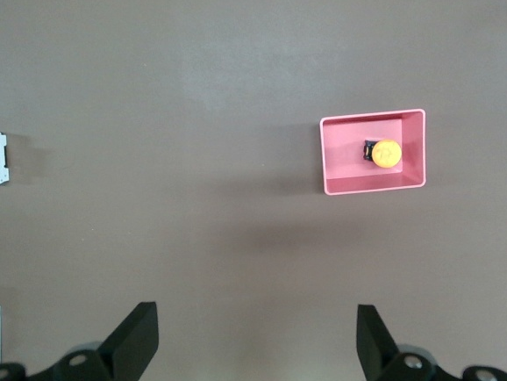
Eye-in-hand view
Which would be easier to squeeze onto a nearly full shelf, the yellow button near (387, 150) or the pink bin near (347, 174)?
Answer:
the yellow button
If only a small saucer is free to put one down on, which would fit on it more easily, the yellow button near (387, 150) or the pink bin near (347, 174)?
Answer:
the yellow button
